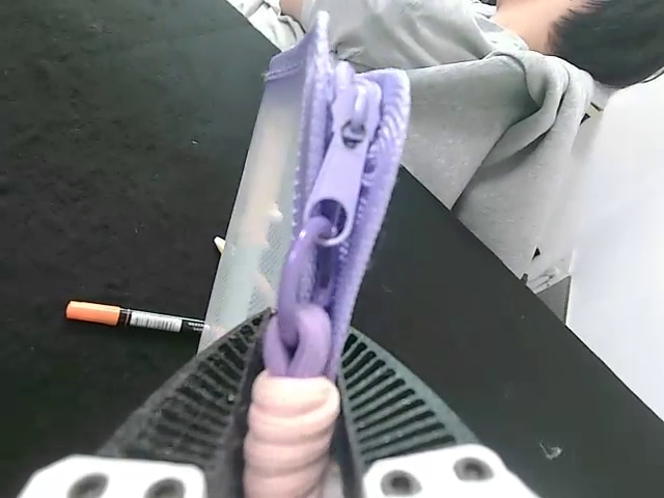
### If I'm looking through this camera, how far away is the surface at (386, 316)? Roughly is fine.
about 0.38 m

### Which one is closer to the lens, the surface at (16, 339) or the surface at (568, 298), in this image?
the surface at (16, 339)

### Measure the straight-line distance from the surface at (87, 139) to the surface at (432, 99). Roughly is fine.
about 0.36 m

### Between the surface at (87, 139) and the surface at (569, 275), which is nearer the lens?
the surface at (87, 139)

### Which one is deeper in the image, the surface at (584, 323) or the surface at (432, 99)?
the surface at (584, 323)

